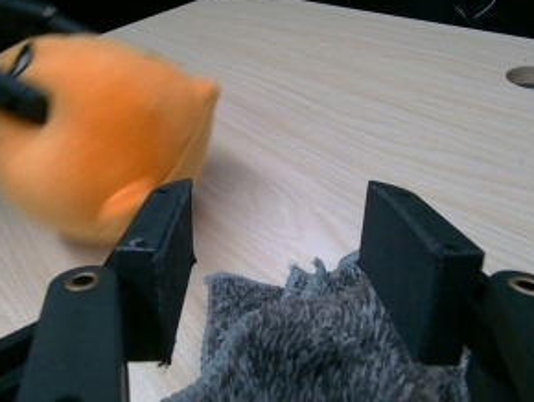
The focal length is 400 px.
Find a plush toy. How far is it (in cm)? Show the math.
Position in the image: (98, 133)
Edges: (50, 228), (125, 47)
Size in the image = sqrt((125 - 50)**2 + (228 - 47)**2) = 196 px
Real size ~ 10.7 cm
Distance = focal length * real size / size in the image = 400 * 10.7 / 196 = 21.8 cm
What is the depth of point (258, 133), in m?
0.344
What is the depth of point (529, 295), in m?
0.064
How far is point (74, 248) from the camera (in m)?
0.265
